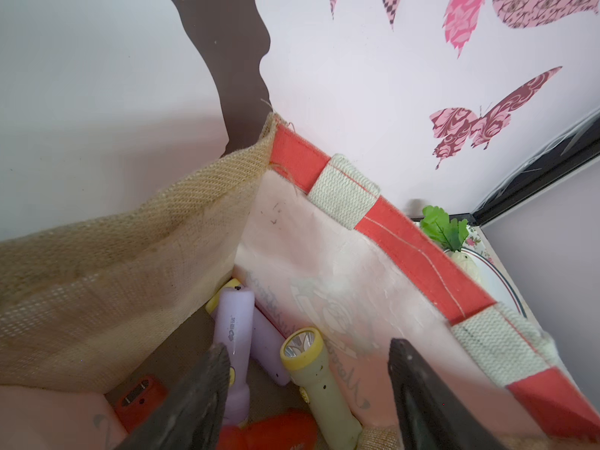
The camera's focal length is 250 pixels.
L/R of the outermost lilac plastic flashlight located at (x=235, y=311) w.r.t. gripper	left
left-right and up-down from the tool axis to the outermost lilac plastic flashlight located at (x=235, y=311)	75 millimeters to the left, 112 millimeters down
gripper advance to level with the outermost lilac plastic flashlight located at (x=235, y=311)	128 millimeters
